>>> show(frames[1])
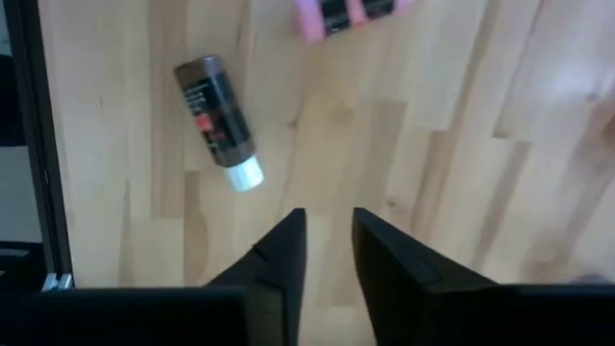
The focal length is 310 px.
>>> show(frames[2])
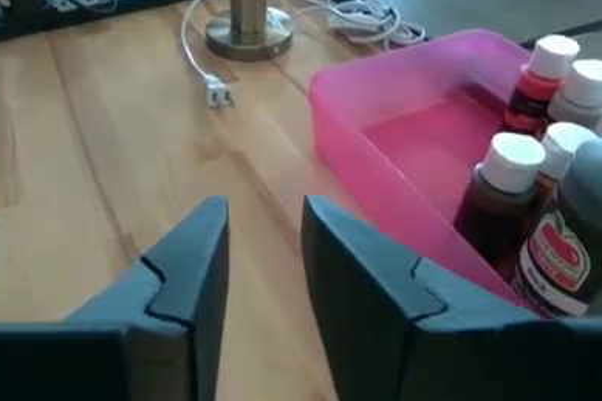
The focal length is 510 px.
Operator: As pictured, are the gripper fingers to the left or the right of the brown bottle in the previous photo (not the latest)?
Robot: right
